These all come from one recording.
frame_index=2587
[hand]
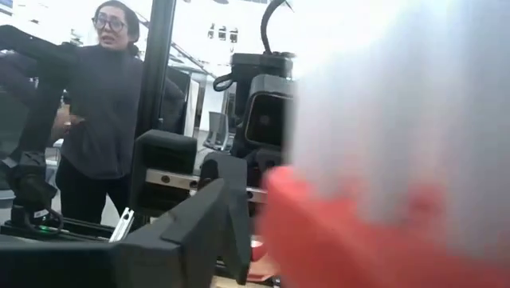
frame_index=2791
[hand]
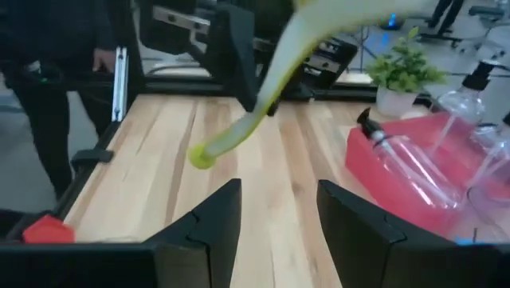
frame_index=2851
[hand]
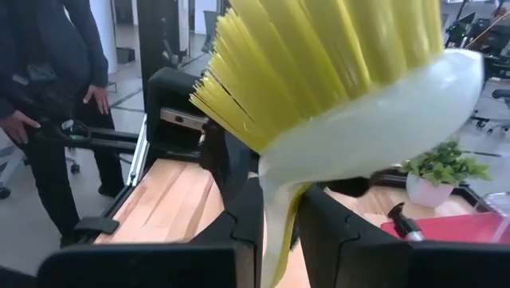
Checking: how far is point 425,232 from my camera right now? That's 41 centimeters.
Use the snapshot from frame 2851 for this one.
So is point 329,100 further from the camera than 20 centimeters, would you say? Nope.
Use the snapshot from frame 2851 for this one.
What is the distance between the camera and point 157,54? 52 centimeters from the camera.
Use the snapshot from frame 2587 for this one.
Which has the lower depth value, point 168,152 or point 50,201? Point 168,152, it seems.
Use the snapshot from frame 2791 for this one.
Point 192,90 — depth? Estimated at 64 centimeters.
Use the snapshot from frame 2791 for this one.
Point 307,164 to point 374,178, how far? Estimated: 12 centimeters.
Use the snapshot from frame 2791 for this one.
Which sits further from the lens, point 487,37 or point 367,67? Point 487,37 lies farther out.
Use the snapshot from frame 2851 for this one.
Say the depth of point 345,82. Approximately 8 centimeters.
